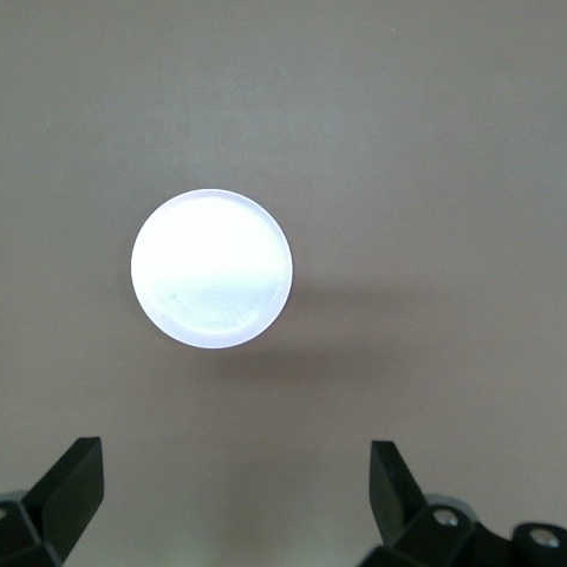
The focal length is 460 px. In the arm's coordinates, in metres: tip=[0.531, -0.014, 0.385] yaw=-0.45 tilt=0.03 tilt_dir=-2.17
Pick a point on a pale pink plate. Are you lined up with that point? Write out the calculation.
Pale pink plate: pixel (212, 269)
Going straight down, the gripper lands at: (260, 288)
Offset right in the image ≈ -0.057 m
Offset up in the image ≈ 0.022 m
Image right, in the arm's axes = (cos(yaw), sin(yaw)) = (cos(-0.45), sin(-0.45)) = (0.900, -0.435)
Image up, in the arm's axes = (-sin(yaw), cos(yaw)) = (0.435, 0.900)
Move = offset right × image right + offset up × image up = -0.057 × (0.900, -0.435) + 0.022 × (0.435, 0.900) = (-0.042, 0.045) m
New position = tip + move = (0.531, -0.014) + (-0.042, 0.045) = (0.489, 0.031) m
Distance to move = √((-0.042)² + 0.045²) = 0.062 m
Lined up (within 0.02 m)? 0.062 ≥ 0.02, so no
